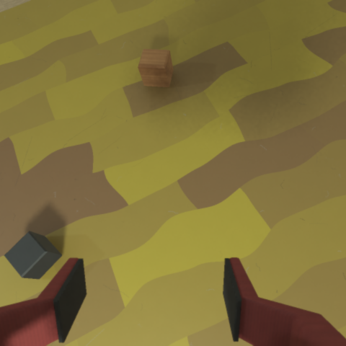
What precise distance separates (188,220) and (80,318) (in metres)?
0.110

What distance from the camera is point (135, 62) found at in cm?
31.1

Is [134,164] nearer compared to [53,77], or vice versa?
[134,164]

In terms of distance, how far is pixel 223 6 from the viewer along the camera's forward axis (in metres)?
0.328

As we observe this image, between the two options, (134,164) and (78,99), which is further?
(78,99)

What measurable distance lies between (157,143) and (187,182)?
0.051 meters

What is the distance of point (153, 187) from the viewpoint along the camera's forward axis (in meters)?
0.247

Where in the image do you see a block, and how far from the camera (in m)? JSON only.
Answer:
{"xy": [156, 68], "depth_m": 0.266}

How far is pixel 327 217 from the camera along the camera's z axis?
21.6cm

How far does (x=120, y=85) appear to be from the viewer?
0.984 feet

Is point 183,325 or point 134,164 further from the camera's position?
point 134,164

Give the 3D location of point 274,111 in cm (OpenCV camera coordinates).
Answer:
(9.7, -5.8, 26.1)

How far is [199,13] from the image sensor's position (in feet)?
1.078

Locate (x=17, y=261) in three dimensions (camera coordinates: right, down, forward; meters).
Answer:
(-0.116, 0.066, 0.212)

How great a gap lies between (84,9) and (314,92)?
0.980 ft

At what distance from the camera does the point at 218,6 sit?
329mm

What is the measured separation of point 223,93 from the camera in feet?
0.911

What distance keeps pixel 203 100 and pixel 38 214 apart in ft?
0.617
